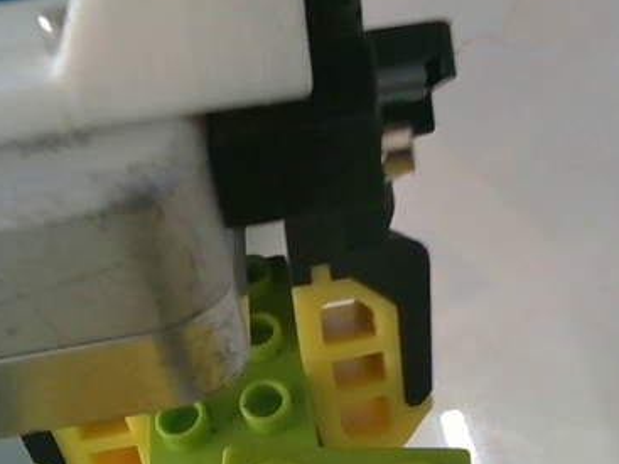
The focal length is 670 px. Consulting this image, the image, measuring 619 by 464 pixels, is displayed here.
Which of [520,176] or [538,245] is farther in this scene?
[520,176]

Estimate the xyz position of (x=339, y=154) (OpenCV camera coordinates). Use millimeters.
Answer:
(3, -7, 65)

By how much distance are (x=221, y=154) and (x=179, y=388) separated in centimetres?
2.2

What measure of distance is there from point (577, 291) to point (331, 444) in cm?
24.2

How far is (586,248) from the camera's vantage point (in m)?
0.340

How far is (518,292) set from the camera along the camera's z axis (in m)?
0.357

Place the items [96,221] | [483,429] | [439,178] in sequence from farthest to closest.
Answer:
[439,178], [483,429], [96,221]

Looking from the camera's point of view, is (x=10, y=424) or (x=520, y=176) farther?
(x=520, y=176)

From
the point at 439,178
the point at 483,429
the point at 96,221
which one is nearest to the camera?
the point at 96,221

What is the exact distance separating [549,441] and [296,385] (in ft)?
0.756

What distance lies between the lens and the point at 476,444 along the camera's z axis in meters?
0.334

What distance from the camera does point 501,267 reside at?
37.1 cm

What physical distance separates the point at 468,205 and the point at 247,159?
0.360 m

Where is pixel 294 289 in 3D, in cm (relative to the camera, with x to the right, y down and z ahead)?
(-0.3, 1.0, 11.9)

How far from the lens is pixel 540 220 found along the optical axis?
36.7 cm

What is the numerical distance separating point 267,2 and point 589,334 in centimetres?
30.6

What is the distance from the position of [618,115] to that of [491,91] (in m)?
0.093

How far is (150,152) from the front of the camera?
54mm

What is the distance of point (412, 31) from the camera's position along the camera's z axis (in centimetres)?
11.3

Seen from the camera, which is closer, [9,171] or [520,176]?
[9,171]

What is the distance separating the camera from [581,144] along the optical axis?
371 mm

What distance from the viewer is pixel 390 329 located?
0.126 metres

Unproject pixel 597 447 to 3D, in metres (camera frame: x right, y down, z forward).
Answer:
(0.133, 0.099, 0.293)
